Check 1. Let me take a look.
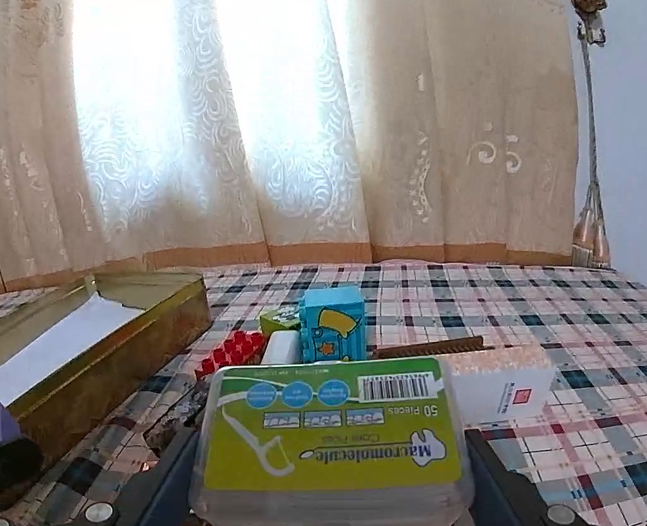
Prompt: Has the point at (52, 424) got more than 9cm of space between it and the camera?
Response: Yes

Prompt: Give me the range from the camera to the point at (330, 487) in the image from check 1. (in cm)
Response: 8.5

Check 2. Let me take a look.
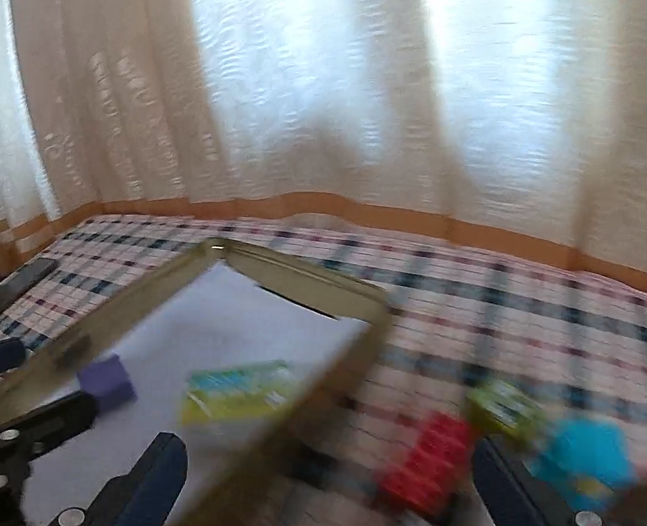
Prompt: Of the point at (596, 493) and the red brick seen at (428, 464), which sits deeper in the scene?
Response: red brick seen at (428, 464)

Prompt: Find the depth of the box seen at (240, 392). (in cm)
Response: 21.9

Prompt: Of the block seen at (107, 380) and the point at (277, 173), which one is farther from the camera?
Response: point at (277, 173)

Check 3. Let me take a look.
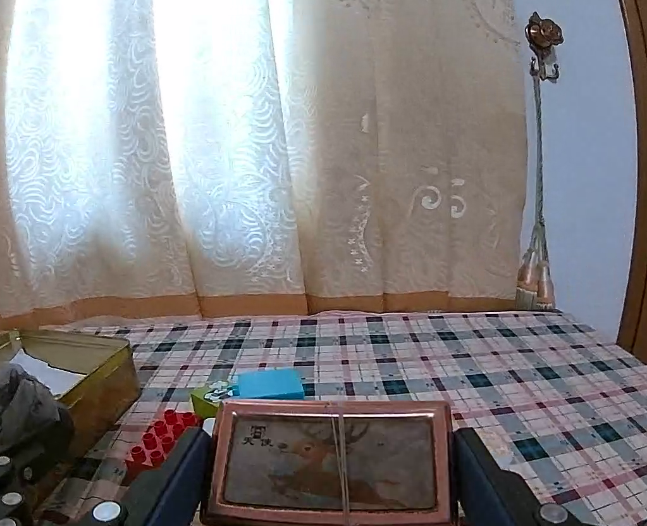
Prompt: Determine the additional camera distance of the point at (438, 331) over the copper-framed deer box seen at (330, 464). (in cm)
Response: 35.8

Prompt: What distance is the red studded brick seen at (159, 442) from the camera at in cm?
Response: 23.0

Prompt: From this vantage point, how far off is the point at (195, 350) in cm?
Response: 41.4

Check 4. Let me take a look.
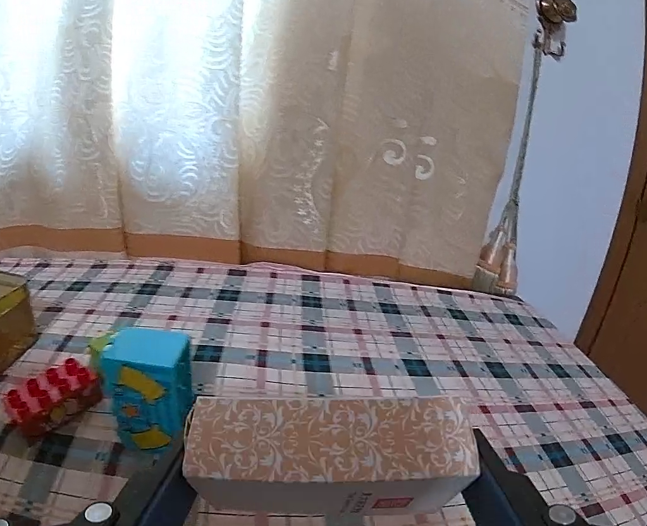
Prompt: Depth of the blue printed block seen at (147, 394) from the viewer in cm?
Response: 16.6

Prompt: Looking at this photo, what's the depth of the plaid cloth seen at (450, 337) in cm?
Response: 36.4

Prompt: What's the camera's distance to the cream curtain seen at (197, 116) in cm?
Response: 38.2

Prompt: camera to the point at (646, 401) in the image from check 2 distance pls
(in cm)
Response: 21.3

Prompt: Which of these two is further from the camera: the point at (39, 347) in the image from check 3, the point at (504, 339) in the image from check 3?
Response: point at (504, 339) in the image from check 3

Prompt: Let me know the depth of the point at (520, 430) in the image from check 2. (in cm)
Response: 18.2

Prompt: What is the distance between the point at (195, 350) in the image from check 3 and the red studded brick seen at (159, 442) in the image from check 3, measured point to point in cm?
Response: 18.8

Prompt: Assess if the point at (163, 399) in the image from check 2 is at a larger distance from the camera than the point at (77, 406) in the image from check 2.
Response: Yes

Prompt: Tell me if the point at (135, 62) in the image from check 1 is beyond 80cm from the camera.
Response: No

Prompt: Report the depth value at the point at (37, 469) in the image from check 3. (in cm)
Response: 11.1

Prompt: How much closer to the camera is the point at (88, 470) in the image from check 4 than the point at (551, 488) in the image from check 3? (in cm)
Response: 3.1

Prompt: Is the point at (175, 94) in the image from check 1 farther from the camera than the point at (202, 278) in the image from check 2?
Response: Yes

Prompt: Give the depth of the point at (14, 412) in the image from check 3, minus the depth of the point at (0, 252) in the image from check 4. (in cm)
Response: -29.4

